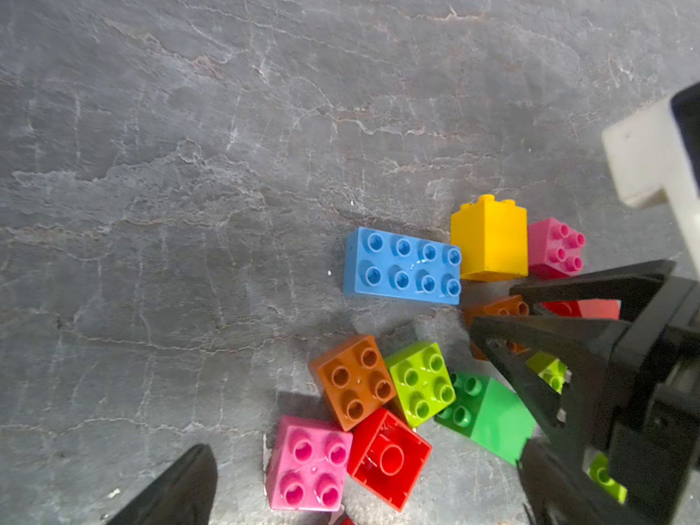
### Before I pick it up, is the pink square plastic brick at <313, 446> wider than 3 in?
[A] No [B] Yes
A

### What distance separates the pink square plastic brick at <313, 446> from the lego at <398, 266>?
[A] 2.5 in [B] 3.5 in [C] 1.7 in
B

